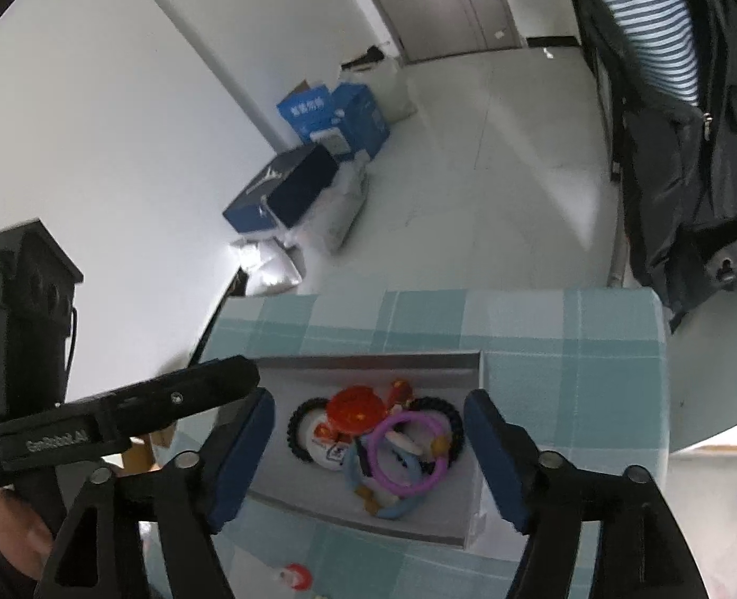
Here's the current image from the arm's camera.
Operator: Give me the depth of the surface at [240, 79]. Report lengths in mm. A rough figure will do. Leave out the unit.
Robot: 1000
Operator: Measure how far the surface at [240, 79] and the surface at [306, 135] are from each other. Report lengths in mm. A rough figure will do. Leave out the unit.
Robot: 380
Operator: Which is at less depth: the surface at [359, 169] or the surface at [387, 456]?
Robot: surface at [387, 456]
